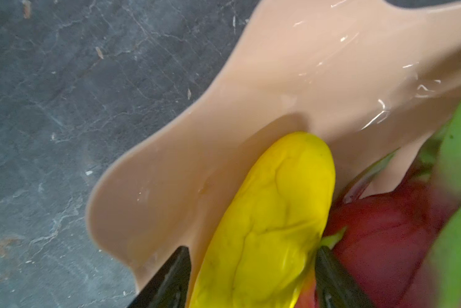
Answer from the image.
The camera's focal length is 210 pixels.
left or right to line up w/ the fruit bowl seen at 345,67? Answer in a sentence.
Horizontally, the fruit bowl seen at 345,67 is offset from the gripper to the right.
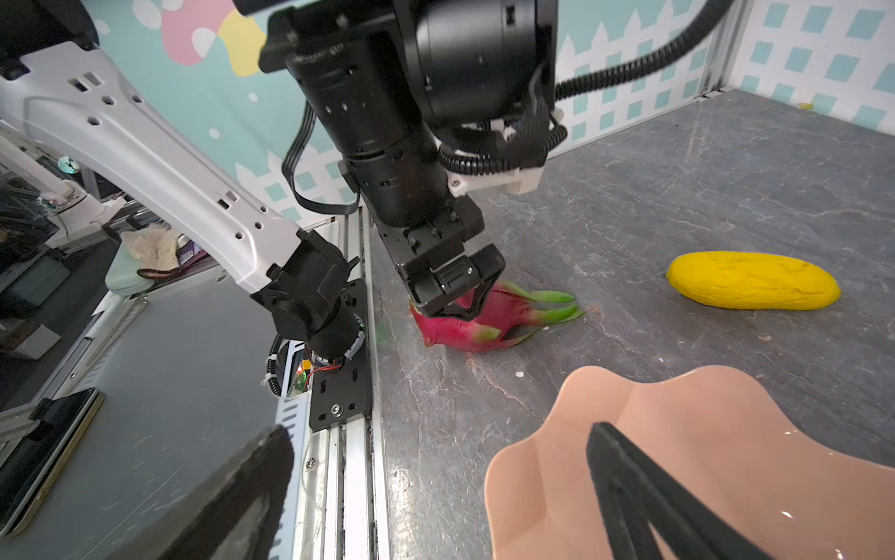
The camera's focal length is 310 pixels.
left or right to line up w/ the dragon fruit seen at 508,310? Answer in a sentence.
Horizontally, the dragon fruit seen at 508,310 is offset from the gripper to the right.
